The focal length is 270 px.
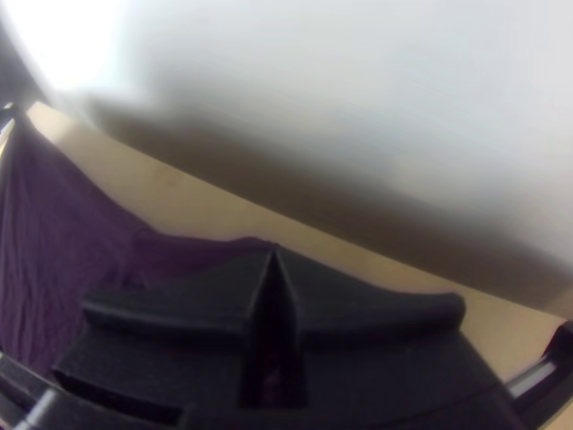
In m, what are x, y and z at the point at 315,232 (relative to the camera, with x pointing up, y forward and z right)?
(-0.015, 0.233, 0.025)

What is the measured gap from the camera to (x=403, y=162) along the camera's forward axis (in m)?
0.250

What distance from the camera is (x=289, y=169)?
343 mm

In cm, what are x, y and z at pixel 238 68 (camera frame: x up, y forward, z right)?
(14.5, 24.3, -4.8)

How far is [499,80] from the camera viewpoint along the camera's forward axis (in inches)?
5.26

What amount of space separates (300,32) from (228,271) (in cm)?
19.7

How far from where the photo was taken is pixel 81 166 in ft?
0.964

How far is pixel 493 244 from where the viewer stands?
27.1 centimetres

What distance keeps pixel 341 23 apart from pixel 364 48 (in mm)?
27

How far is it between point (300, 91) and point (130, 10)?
248 mm

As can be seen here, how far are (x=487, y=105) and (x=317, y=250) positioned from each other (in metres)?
0.183

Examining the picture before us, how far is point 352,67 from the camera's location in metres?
0.191

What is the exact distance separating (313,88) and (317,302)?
22.2cm

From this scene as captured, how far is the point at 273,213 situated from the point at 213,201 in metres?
0.060

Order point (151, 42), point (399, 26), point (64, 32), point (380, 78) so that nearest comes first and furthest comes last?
1. point (399, 26)
2. point (380, 78)
3. point (151, 42)
4. point (64, 32)

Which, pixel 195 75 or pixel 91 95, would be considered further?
pixel 91 95

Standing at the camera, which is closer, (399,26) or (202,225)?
(399,26)

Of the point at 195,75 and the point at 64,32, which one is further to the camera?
the point at 64,32

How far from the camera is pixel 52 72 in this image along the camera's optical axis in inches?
18.89

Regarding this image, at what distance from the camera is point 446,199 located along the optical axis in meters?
0.258

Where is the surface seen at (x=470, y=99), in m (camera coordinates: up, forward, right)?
(0.083, 0.160, 0.143)

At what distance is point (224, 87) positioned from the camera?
0.896 ft

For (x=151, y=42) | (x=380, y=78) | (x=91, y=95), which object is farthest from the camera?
(x=91, y=95)
